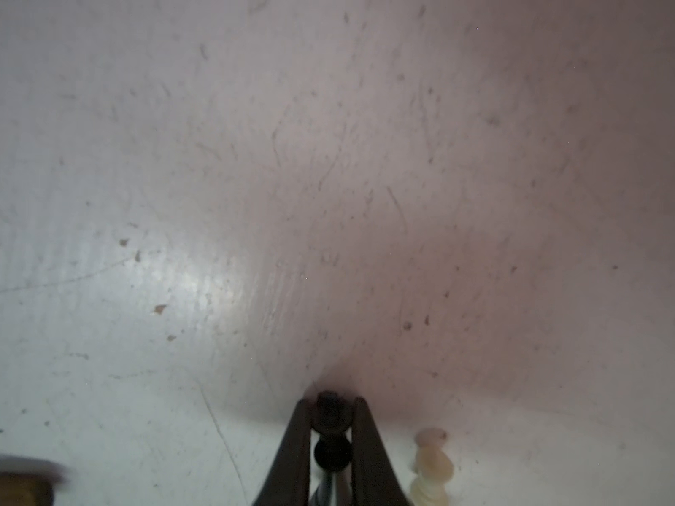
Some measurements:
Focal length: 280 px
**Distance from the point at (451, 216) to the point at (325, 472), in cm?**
8.0

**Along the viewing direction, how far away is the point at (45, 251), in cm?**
7.7

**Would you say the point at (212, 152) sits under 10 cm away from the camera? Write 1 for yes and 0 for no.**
1

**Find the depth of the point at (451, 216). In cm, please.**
8.1

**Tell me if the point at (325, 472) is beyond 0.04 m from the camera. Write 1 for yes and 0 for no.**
1

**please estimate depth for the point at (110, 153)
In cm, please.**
7.0

